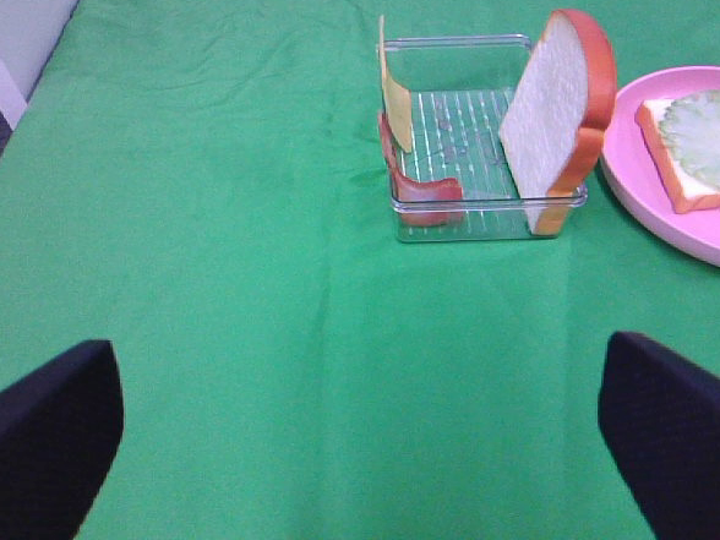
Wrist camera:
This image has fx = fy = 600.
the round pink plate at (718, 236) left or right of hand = right
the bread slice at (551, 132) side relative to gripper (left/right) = right
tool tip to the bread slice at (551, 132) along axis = 301 mm
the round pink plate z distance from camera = 440 mm
